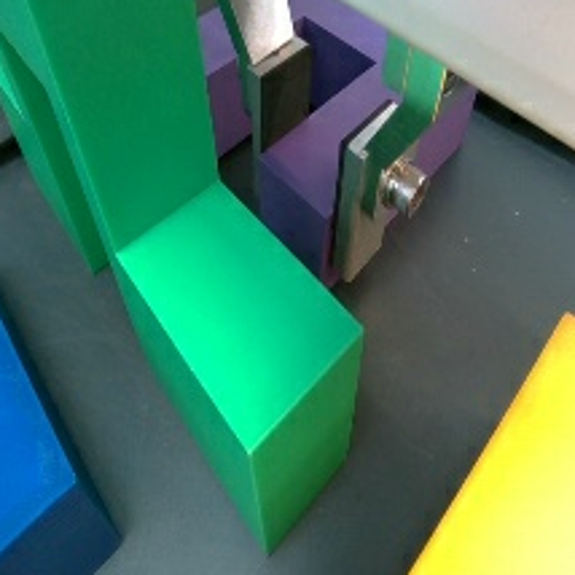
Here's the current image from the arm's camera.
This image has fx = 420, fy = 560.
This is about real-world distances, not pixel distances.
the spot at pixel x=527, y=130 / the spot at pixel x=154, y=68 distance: 18.0 centimetres
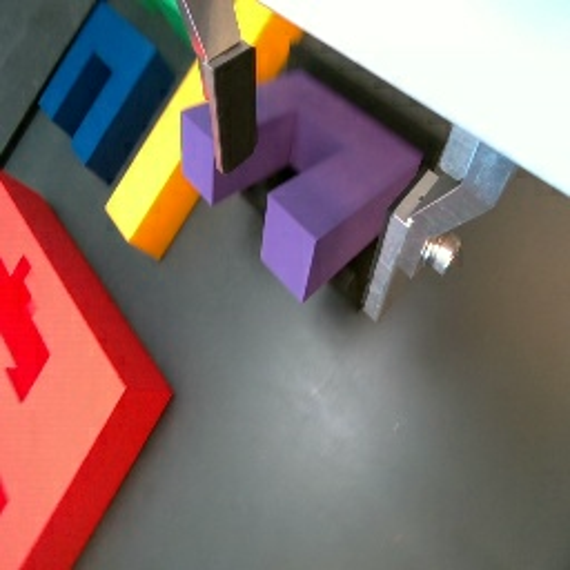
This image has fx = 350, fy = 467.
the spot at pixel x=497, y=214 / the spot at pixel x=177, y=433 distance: 24.4 centimetres
